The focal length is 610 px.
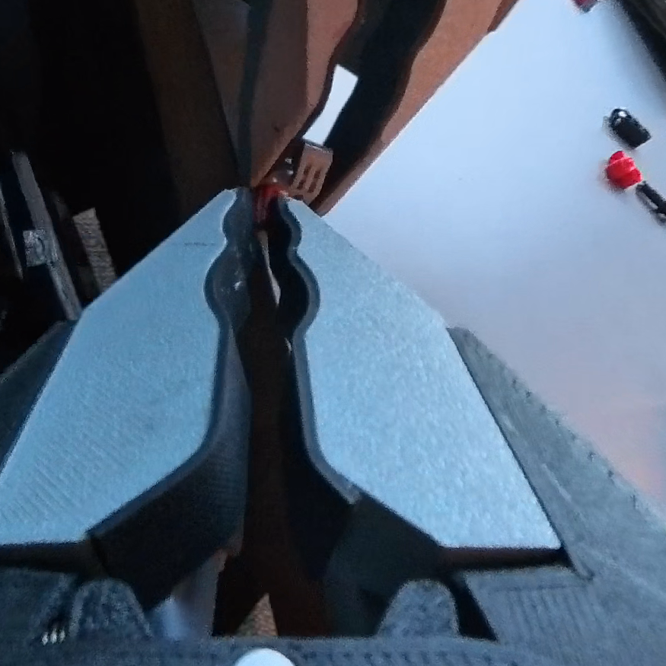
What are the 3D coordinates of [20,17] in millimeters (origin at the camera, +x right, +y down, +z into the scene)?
(-88, -88, 154)

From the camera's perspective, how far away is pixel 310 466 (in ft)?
0.251

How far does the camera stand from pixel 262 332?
14.4 cm

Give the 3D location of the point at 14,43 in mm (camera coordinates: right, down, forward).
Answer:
(-87, -78, 149)

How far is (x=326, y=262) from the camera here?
0.110 metres

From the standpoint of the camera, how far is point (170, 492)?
70 millimetres

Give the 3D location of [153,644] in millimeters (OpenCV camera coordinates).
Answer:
(-16, 27, 55)

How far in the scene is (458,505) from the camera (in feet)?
0.243

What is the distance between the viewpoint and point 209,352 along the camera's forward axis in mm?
89

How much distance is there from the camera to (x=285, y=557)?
13.5 centimetres

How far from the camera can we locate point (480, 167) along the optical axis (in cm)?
22.6

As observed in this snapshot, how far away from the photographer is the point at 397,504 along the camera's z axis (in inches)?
2.86
